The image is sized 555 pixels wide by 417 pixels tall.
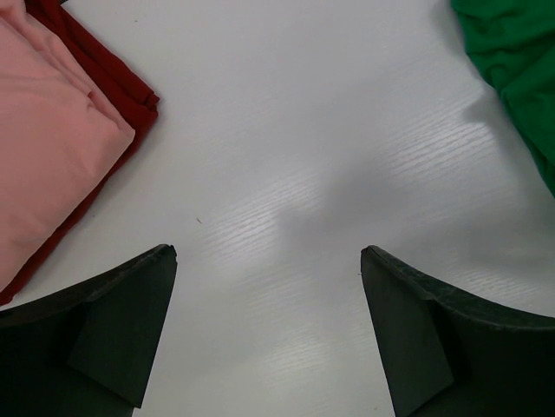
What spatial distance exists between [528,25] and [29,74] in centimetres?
37.6

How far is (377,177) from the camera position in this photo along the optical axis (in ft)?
0.94

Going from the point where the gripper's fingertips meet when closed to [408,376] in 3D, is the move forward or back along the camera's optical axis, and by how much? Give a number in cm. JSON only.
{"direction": "back", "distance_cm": 5.2}

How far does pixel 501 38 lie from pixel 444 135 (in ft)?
0.25

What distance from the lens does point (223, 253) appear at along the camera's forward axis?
31.0 cm

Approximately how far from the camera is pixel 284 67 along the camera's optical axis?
0.29 metres

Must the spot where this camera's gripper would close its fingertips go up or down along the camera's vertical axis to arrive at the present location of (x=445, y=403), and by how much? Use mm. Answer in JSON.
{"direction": "down", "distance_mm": 28}

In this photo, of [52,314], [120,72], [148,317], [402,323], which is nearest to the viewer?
[52,314]

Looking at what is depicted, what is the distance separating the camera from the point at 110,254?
0.33 meters

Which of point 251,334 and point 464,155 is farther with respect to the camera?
point 251,334

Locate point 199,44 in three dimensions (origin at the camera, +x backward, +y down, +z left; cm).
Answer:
(-30.4, -15.2, 7.3)

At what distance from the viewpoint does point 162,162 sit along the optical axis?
314mm

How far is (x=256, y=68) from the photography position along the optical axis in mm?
298

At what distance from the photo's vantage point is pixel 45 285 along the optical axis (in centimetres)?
33.7

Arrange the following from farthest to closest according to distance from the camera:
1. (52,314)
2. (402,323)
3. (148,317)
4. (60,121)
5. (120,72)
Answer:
(120,72)
(60,121)
(148,317)
(402,323)
(52,314)

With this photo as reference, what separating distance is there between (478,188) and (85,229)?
14.11 inches

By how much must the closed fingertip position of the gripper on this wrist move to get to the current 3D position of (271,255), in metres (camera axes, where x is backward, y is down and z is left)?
(-0.154, 0.021, 0.001)

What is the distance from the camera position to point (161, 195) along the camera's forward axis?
316 mm

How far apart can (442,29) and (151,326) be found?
304mm

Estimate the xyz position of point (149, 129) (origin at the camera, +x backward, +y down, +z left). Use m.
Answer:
(-0.314, -0.078, 0.121)

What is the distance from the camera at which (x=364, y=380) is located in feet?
0.97

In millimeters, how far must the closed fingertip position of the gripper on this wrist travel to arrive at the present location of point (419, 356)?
77

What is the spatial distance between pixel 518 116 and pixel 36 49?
386 mm

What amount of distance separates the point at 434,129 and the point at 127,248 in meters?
0.30

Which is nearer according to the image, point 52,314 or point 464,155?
point 52,314

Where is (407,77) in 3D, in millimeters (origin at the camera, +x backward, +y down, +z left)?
(-280, -113, -106)

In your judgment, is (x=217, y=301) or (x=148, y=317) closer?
(x=148, y=317)
